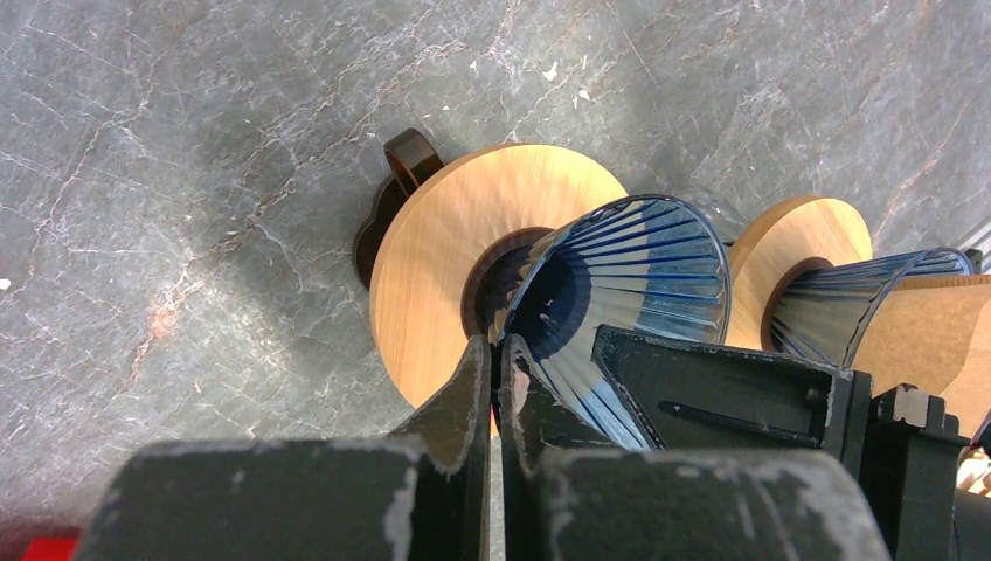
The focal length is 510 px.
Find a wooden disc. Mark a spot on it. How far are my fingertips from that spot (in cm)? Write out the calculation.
Where the fingertips would meet: pixel (496, 345), depth ~ 14.9 cm
Wooden disc: pixel (518, 187), depth ~ 18.3 cm
Forward = object depth - fingertip depth = 18.3 - 14.9 = 3.4 cm
Right of the fingertips ~ 0.7 cm
Down from the fingertips ~ -5.3 cm
Straight-line distance = sqrt(forward**2 + right**2 + down**2) = sqrt(3.4**2 + 0.7**2 + (-5.3)**2) = 6.3 cm
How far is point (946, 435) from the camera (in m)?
0.12
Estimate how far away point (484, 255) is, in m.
0.18
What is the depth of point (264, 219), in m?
0.24
